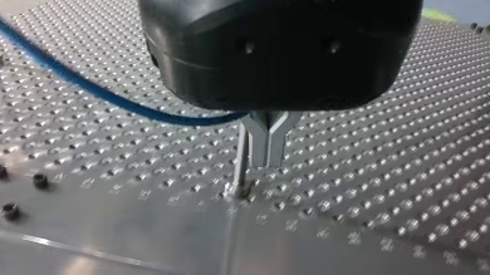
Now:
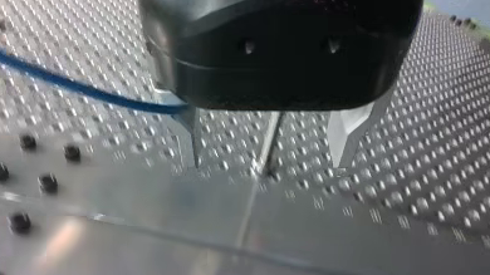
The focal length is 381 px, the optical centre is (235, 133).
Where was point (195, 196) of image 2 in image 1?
[158, 221]
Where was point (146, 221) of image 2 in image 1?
[102, 249]
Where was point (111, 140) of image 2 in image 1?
[82, 166]
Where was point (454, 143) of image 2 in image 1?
[457, 158]
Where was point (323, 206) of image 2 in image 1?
[298, 229]
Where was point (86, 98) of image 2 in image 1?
[66, 127]
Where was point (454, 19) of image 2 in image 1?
[474, 27]
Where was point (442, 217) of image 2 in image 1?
[433, 239]
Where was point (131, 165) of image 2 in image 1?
[98, 191]
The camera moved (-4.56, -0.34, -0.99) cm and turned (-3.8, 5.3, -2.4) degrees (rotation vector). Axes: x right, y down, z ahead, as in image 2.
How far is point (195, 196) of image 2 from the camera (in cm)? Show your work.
Match in image 1: (158, 221)
Lens distortion: small
With the camera's turn undone = (158, 221) rotated by (3.8, -5.3, 2.4) degrees = (119, 192)
Parallax in x = 119 - 195 = -76 px
Pixels from centre = 119 - 235 = -116 px
Depth = (focal length * move right - pixels from centre * move ahead) / parallax = (381 * (-4.56) - (-116) * (-0.99)) / (-76) = (-1737.36 - 114.84) / (-76) = -1852.2 / (-76) = 24.4 cm
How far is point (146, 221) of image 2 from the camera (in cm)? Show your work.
Match in image 1: (102, 249)
Lens distortion: small
With the camera's turn undone = (102, 249) rotated by (3.8, -5.3, 2.4) degrees = (59, 219)
Parallax in x = 59 - 146 = -87 px
Pixels from centre = 59 - 235 = -176 px
Depth = (focal length * move right - pixels from centre * move ahead) / parallax = (381 * (-4.56) - (-176) * (-0.99)) / (-87) = (-1737.36 - 174.24) / (-87) = -1911.6 / (-87) = 22.0 cm
